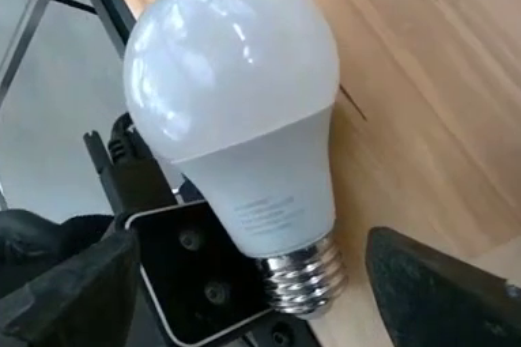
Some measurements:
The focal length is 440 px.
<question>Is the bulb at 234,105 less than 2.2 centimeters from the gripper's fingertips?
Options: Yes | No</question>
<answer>No</answer>
